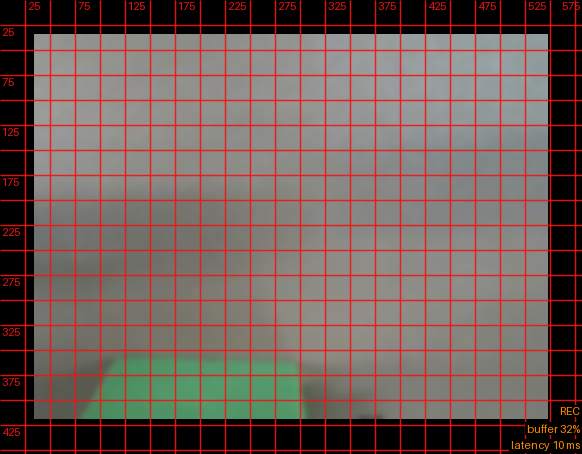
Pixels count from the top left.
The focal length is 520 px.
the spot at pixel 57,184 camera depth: 16 centimetres
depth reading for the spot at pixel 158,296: 17 centimetres
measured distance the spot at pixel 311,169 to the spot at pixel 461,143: 5 centimetres
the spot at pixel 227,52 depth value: 16 centimetres
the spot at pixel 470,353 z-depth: 18 centimetres
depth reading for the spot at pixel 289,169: 16 centimetres
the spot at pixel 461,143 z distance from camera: 17 centimetres
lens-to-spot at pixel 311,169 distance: 16 centimetres
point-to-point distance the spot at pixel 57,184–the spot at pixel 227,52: 7 centimetres
